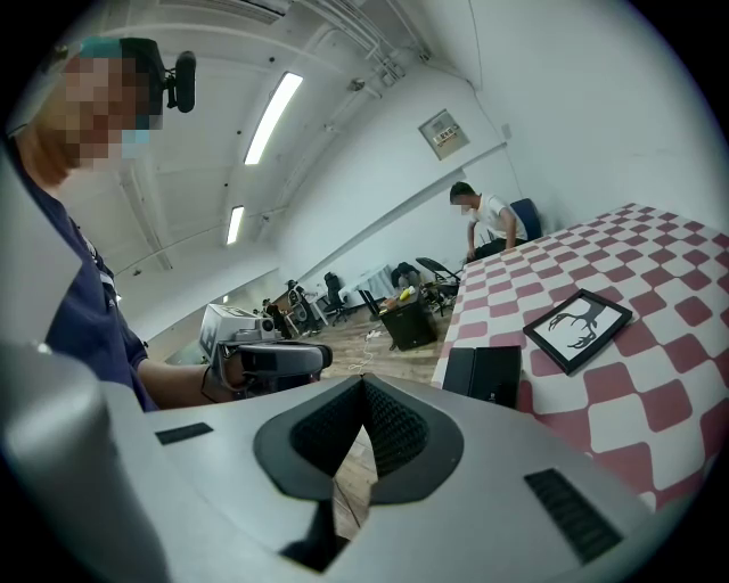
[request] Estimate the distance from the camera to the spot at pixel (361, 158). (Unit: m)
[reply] 2.36 meters
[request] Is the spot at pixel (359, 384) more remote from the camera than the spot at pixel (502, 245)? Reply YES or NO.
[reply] NO
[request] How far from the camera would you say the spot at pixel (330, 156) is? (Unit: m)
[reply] 2.57 meters
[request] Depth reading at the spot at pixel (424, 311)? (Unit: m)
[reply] 1.62 meters
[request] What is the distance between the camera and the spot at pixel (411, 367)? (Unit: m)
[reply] 1.49 meters
